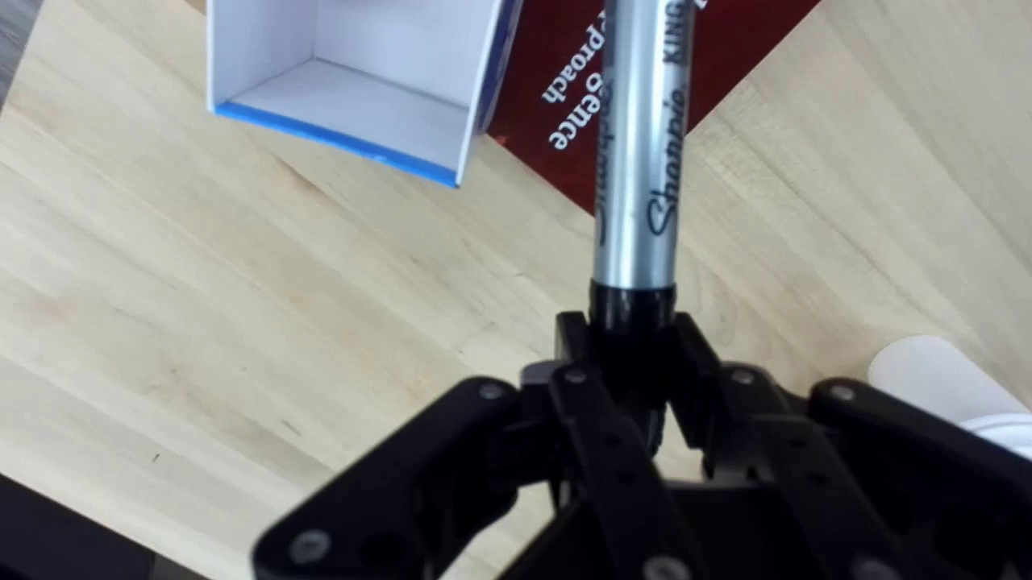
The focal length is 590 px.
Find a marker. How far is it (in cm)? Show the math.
Position in the image: (642, 176)
Edges: (596, 162), (681, 168)
Size in the image = sqrt((681 - 596)**2 + (168 - 162)**2) = 85 px
Real size ~ 2.0 cm
Depth = focal length * real size / size in the image = 590 * 2.0 / 85 = 13.9 cm
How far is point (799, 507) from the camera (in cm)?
8.2
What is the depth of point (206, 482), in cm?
51.2
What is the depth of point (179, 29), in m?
0.314
